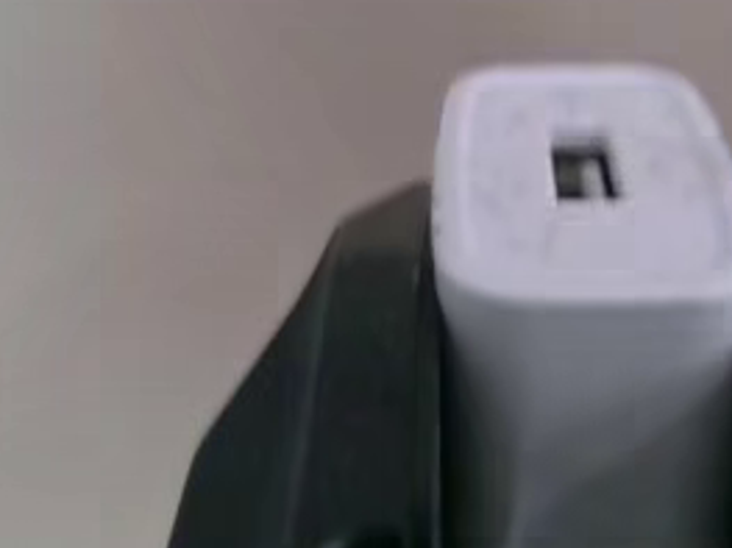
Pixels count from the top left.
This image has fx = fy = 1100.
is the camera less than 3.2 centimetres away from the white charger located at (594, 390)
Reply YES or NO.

NO

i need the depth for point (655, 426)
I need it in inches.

3

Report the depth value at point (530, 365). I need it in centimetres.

7

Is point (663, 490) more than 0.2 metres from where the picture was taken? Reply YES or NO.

NO

